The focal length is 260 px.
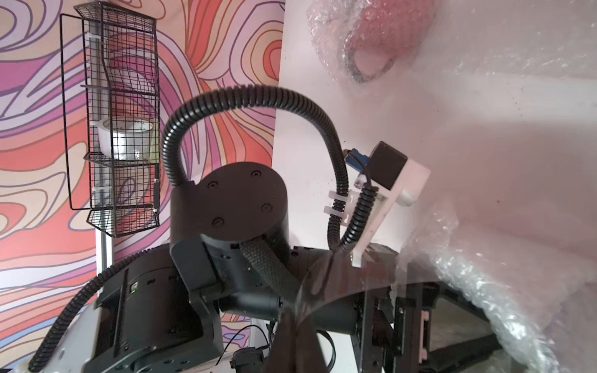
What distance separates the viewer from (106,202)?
0.541 meters

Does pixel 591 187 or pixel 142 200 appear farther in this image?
pixel 142 200

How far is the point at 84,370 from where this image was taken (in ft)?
0.588

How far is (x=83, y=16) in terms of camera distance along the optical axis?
0.473 metres

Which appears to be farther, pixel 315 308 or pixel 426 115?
pixel 426 115

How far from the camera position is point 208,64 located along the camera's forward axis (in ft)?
2.007

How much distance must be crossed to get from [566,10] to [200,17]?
0.635 metres

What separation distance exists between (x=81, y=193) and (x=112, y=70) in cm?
25.1

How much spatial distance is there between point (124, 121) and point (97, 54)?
0.129m

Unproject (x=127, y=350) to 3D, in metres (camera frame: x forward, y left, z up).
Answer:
(0.173, 0.110, -0.099)

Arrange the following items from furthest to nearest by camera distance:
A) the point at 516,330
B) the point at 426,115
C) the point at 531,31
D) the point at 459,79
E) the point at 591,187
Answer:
the point at 426,115 > the point at 459,79 > the point at 531,31 > the point at 591,187 > the point at 516,330

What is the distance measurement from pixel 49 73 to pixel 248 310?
0.589m

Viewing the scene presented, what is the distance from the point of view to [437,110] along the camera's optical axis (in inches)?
10.04

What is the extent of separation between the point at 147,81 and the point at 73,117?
0.502 ft

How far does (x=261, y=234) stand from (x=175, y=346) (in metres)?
0.104

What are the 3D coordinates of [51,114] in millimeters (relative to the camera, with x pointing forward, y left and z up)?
(499, 481, 131)

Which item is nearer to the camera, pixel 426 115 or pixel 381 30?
pixel 381 30

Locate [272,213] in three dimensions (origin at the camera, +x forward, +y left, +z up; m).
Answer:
(0.156, 0.015, -0.015)

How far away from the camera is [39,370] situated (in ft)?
0.671

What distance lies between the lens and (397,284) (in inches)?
6.78

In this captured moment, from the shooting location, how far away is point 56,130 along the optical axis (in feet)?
1.670

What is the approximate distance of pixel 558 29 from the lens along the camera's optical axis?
174 millimetres

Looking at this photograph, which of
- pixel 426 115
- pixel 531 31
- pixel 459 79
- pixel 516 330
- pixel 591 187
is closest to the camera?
pixel 516 330
